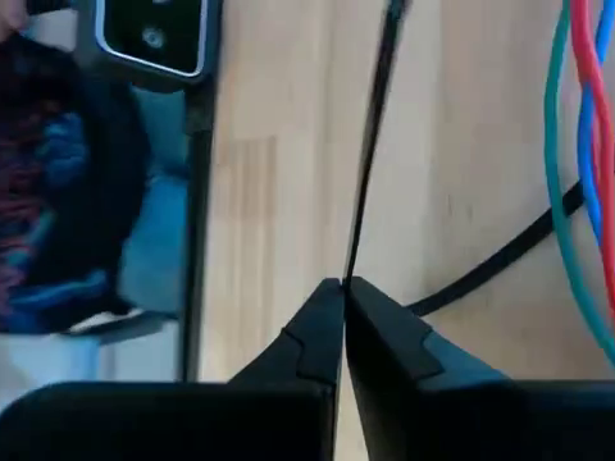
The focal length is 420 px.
Distance of the point at (559, 65) from the lens?
[1] 90 millimetres
[2] 147 millimetres
[3] 239 millimetres

1

Distance of the thin black ziptie @ (368, 154) from the lens?
[1] 230 millimetres
[2] 434 millimetres
[3] 122 millimetres

3

Distance of the point at (236, 30) from the lens?
[1] 166 millimetres
[2] 94 millimetres
[3] 292 millimetres
[4] 53 millimetres

1

Distance of the point at (432, 145) from the lens?
[1] 110 millimetres
[2] 54 millimetres

1

Distance of the point at (205, 242) from the lens?
[1] 284 millimetres
[2] 177 millimetres

2

Distance of the point at (484, 201) from the lens?
[1] 101 millimetres
[2] 53 millimetres
[3] 28 millimetres

1

